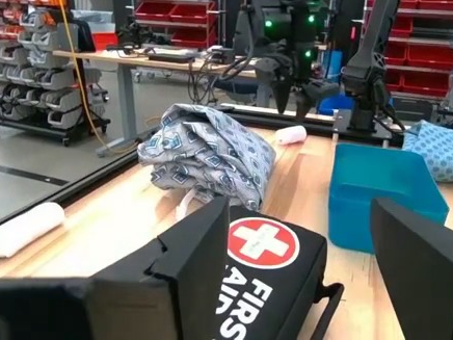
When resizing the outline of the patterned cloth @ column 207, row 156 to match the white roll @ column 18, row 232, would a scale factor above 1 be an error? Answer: Yes
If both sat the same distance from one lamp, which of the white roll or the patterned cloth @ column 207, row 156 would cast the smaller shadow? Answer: The white roll
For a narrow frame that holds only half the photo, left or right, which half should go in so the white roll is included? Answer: Left
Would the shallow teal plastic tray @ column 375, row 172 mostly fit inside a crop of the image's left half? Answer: No
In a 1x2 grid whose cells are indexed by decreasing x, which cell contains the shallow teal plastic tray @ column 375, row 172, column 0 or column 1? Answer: Column 0
